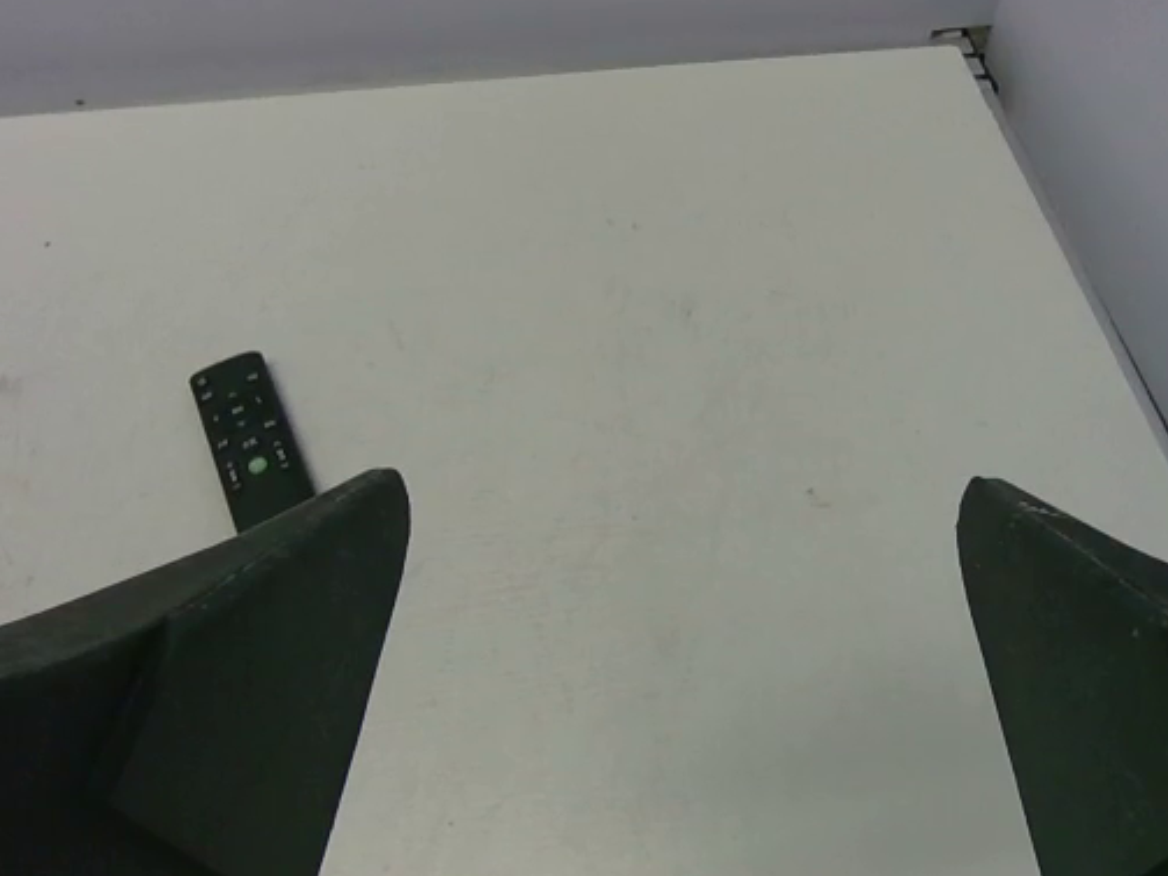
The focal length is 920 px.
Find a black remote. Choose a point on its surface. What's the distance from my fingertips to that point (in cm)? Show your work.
Where the fingertips would meet: at (678, 493), depth ≈ 14.9 cm
Black remote: at (261, 463), depth ≈ 45.0 cm
Forward = object depth - fingertip depth = 45.0 - 14.9 = 30.1 cm
Right of the fingertips ≈ -21.2 cm
Down from the fingertips ≈ 2.4 cm
Straight-line distance = √(forward² + right² + down²) = √(30.1² + (-21.2)² + 2.4²) = 36.9 cm
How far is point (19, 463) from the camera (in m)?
0.47
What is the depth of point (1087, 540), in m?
0.11
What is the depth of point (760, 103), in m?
0.65
